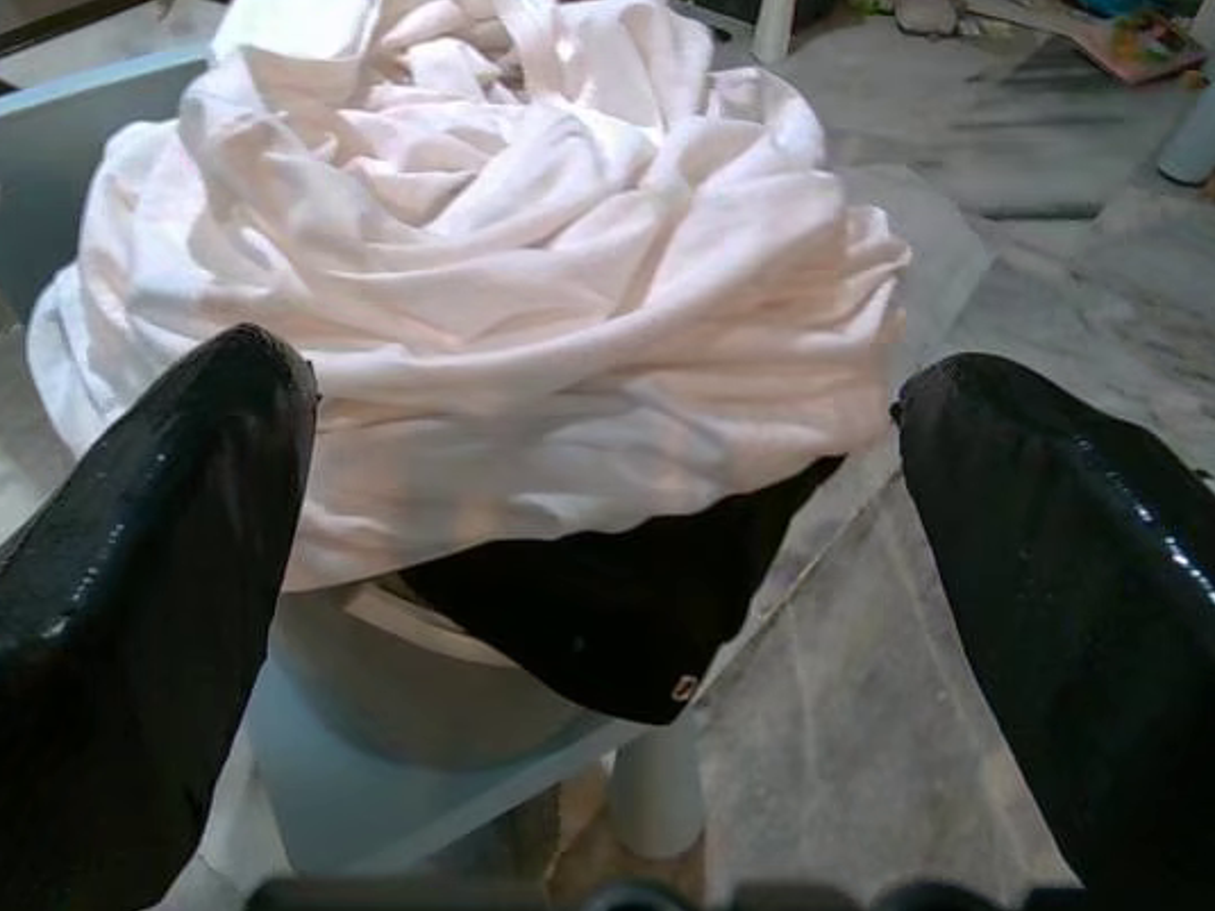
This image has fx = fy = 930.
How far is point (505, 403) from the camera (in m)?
0.28
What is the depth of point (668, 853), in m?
0.78
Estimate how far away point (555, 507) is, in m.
0.30
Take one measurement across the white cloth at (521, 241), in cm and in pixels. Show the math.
Physical span ~ 35.5 cm
Opposite edges: (31, 335), (837, 182)
Apparent span = sqrt((837 - 31)**2 + (335 - 182)**2) = 820 px
